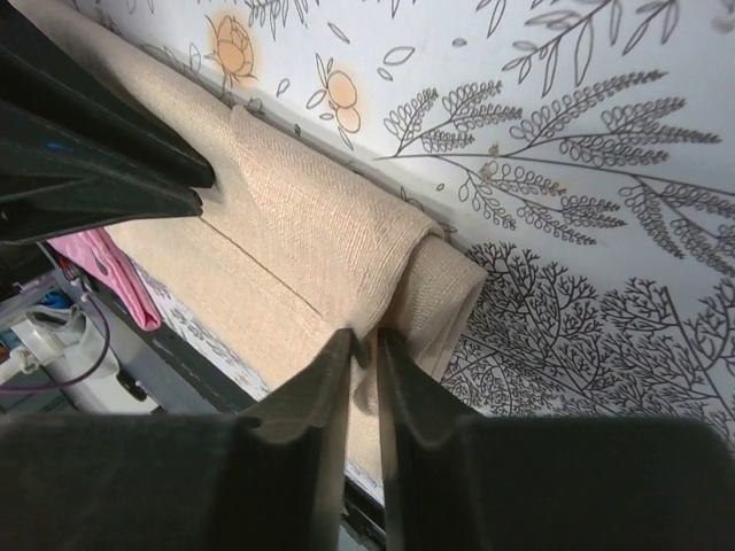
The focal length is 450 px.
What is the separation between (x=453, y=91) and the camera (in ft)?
0.322

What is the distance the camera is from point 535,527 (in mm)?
30

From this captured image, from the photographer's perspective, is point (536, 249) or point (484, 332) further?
point (484, 332)

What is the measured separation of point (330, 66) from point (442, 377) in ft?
0.361

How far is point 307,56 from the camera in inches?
4.74

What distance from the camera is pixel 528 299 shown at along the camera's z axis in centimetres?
11.8

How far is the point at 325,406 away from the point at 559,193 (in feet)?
0.215

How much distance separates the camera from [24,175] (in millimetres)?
155

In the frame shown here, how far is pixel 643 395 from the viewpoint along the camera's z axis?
0.365 feet

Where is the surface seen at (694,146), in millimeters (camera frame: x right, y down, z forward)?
(55, -23, 75)

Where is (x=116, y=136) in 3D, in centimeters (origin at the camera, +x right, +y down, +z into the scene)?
(-9.3, -5.3, 16.5)

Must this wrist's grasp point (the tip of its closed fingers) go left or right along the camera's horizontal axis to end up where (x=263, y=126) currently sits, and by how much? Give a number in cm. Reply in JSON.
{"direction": "left", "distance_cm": 3.2}

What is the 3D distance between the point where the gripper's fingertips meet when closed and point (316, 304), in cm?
3.0

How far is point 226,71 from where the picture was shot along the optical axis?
0.482 ft

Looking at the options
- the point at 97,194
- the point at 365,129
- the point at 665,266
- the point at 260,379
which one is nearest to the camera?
the point at 665,266

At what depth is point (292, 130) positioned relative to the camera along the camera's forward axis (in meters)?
0.142

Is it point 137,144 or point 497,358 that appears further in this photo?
point 137,144

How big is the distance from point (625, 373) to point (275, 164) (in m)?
0.111

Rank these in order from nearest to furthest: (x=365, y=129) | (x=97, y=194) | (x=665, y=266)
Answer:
(x=665, y=266)
(x=365, y=129)
(x=97, y=194)

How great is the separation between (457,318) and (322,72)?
76 millimetres

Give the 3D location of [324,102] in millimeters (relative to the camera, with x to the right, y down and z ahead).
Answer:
(-12, -50, 126)

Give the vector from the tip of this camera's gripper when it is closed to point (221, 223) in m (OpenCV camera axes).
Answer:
(-0.063, -0.044, 0.049)

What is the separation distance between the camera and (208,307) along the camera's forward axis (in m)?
0.267

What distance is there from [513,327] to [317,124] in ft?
0.269

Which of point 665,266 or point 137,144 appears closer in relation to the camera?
point 665,266

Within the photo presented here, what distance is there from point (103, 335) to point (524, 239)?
990 millimetres

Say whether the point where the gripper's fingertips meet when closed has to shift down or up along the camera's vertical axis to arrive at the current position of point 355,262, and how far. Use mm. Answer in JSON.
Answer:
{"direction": "up", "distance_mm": 24}
